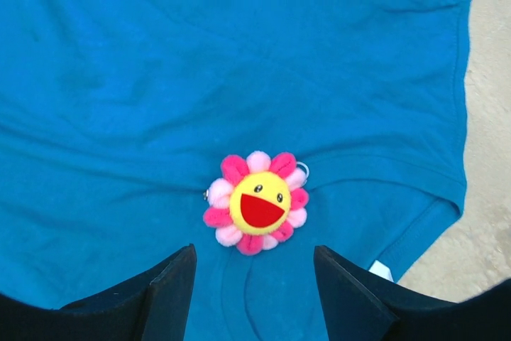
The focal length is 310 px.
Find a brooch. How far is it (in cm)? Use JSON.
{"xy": [257, 198], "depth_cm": 18.4}
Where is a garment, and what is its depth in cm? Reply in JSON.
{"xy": [115, 91], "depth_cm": 19.3}
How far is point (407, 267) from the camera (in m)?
0.224
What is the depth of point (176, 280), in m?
0.104
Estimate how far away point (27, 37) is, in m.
0.185
